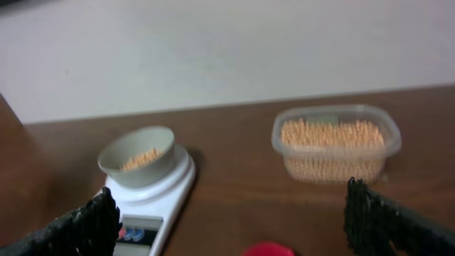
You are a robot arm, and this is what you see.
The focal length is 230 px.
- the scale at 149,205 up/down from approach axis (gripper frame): Down 17.1 centimeters.
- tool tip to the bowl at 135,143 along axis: 29.2 centimeters.
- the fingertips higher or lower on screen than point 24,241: Higher.
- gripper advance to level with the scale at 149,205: 18.4 centimeters.
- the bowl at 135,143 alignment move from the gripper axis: Left 16.4 centimeters and down 12.8 centimeters.
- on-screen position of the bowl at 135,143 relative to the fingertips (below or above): Above.
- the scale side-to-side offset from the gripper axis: Left 11.1 centimeters.
